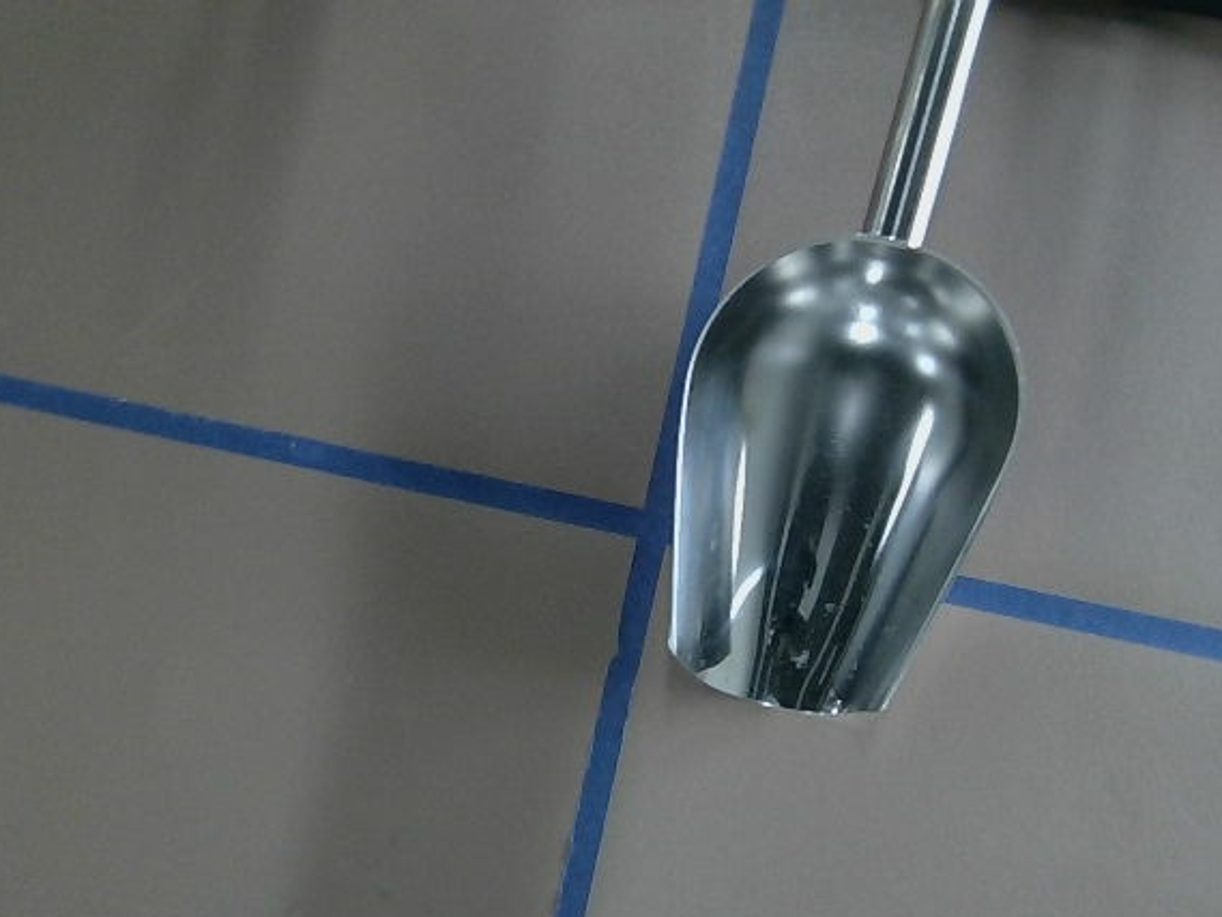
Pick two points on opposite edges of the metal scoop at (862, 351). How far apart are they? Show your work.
True size: about 9.0 cm
Edges: (705, 332), (1016, 371)
Size in the image = sqrt((1016 - 705)^2 + (371 - 332)^2) = 313 px
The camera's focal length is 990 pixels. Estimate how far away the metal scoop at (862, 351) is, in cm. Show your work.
Distance = focal length * true size / size in the image = 990 * 9.0 / 313 = 28.5 cm
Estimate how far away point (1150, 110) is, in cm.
32.8
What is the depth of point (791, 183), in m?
0.334
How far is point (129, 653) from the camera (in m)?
0.340
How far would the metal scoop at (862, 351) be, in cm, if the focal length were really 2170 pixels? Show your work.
Distance = focal length * true size / size in the image = 2170 * 9.0 / 313 = 62.4 cm
